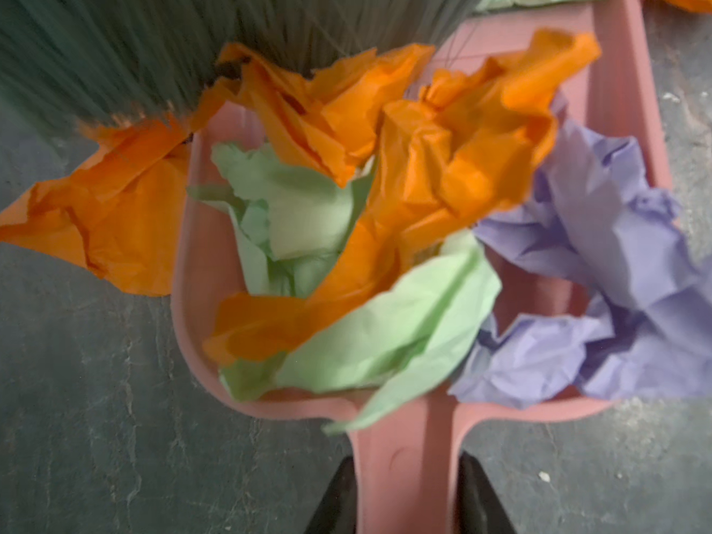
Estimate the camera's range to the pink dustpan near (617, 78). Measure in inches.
about 3.9 in

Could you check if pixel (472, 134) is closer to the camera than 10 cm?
yes

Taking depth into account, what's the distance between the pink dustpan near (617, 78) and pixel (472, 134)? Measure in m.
about 0.071 m

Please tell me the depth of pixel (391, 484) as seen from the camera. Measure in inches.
about 3.2 in

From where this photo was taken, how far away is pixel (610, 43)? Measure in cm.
about 10.3 cm

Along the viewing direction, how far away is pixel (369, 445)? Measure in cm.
about 8.5 cm

